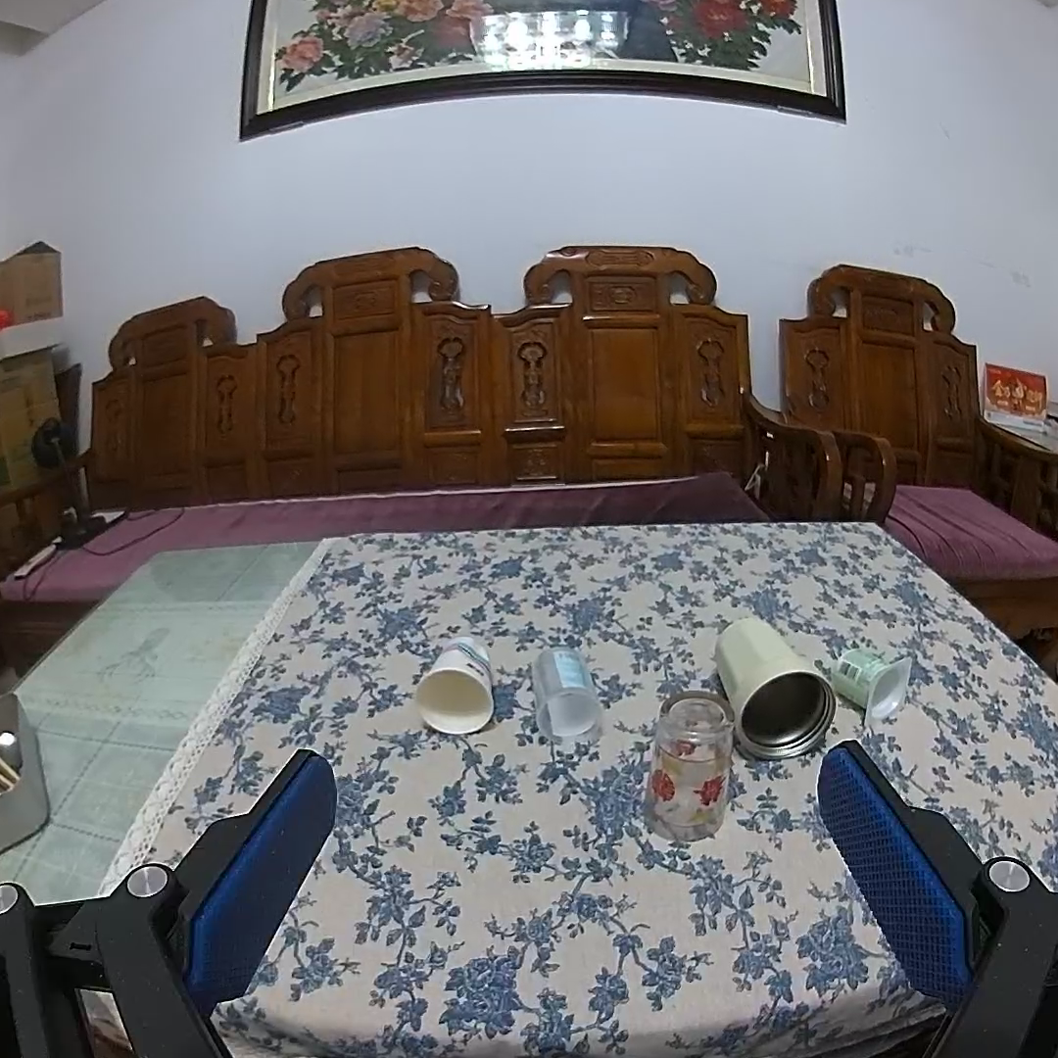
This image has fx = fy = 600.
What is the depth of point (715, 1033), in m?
0.286
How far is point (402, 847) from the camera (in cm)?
41.1
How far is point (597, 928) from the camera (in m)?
0.355
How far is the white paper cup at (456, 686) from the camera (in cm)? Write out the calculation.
True size ≈ 6.7 cm
Endpoints: (418, 686), (492, 686)
Size in the image = 492 - 418 = 74 px
Depth = focal length · true size / size in the image = 600 · 6.7 / 74 = 54.3 cm
